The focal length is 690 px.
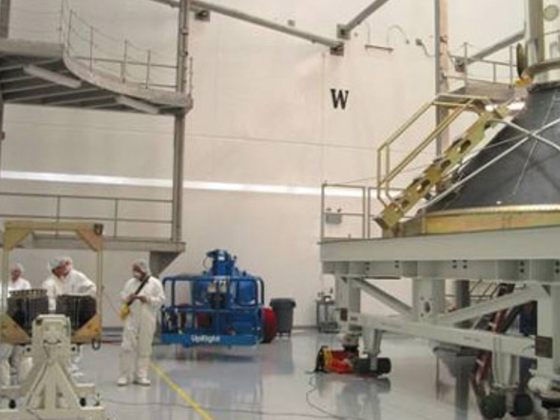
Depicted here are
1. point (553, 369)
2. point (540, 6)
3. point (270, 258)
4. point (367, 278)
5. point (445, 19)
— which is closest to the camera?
point (553, 369)

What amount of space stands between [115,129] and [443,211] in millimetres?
8640

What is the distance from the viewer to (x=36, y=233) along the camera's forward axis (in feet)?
36.0

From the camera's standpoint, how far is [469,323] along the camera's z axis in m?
8.20

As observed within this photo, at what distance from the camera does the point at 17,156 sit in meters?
13.6

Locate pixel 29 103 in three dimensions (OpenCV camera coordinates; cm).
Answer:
(-470, -199, 1299)

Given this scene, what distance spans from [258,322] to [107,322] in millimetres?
4000

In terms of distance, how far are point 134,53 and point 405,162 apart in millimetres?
8402

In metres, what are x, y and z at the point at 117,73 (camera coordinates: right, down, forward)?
(-3.43, -2.86, 14.52)

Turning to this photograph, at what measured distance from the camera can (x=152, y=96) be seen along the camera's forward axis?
40.2 ft

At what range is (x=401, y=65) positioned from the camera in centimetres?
1676

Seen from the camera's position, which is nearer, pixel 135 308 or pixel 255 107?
pixel 135 308

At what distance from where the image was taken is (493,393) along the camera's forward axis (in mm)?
6624

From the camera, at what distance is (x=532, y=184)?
6784 millimetres

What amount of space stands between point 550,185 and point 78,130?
1011 cm

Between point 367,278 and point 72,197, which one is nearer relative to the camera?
point 367,278

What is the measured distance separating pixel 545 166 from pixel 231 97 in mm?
9371

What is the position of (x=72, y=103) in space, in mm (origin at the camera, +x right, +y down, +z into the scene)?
(-3888, -2004, 12962)

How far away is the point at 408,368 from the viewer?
10085mm

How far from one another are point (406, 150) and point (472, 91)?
16.1 feet

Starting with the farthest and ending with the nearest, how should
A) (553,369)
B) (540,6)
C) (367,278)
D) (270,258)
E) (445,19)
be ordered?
1. (270,258)
2. (445,19)
3. (367,278)
4. (540,6)
5. (553,369)

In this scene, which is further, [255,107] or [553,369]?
[255,107]

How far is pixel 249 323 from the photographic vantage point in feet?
37.1
